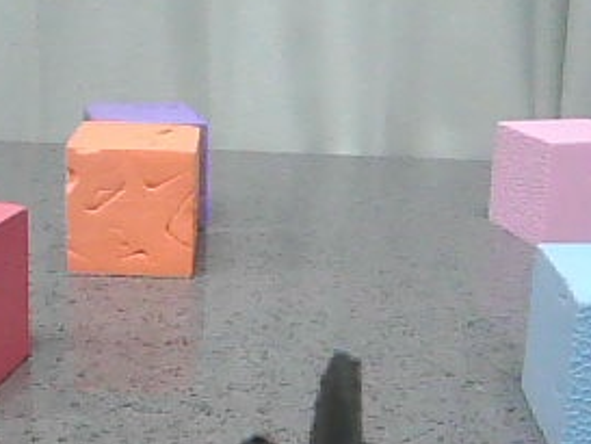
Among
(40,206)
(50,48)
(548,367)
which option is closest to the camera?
(548,367)

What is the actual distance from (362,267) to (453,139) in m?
0.282

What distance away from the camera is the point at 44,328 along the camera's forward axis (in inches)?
17.44

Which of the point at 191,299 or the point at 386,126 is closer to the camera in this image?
the point at 191,299

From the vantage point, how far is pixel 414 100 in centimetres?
78.3

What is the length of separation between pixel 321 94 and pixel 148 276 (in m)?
0.311

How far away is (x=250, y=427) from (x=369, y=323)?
112 mm

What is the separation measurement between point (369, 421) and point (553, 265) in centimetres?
8.4

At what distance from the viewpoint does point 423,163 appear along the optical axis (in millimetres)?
774

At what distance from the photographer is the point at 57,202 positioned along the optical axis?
0.631 metres

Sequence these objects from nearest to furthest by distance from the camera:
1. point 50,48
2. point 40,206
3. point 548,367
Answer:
point 548,367 < point 40,206 < point 50,48

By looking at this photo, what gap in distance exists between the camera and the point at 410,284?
512 millimetres

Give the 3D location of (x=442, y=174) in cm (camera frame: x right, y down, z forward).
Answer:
(10.3, -3.3, 73.9)

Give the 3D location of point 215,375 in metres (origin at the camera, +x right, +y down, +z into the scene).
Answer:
(-0.031, 0.059, 0.403)

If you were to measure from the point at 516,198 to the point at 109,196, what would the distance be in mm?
236

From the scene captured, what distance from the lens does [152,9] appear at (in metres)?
0.766

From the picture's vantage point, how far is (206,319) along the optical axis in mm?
458

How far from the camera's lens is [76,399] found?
380 millimetres

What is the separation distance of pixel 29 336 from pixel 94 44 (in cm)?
40.2

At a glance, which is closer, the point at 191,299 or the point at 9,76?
the point at 191,299

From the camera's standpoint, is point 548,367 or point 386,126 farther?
point 386,126

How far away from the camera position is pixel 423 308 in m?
0.484

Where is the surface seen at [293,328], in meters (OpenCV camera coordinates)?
(-0.001, 0.046, 0.454)
